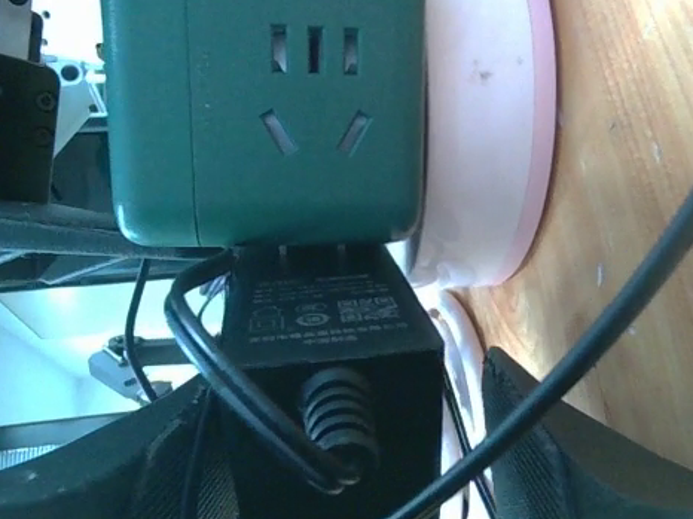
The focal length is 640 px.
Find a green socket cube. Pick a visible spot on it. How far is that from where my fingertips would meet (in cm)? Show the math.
Where the fingertips would meet: pixel (369, 357), depth: about 14.9 cm
Green socket cube: pixel (263, 24), depth: about 11.3 cm
Ahead = object depth - fingertip depth = 11.3 - 14.9 = -3.6 cm
Right of the fingertips: about -1.7 cm
Down from the fingertips: about -6.4 cm
Distance = sqrt(ahead^2 + right^2 + down^2) = sqrt((-3.6)^2 + (-1.7)^2 + (-6.4)^2) = 7.5 cm
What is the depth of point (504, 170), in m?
0.139
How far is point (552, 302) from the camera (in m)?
0.147
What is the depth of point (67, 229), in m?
0.132
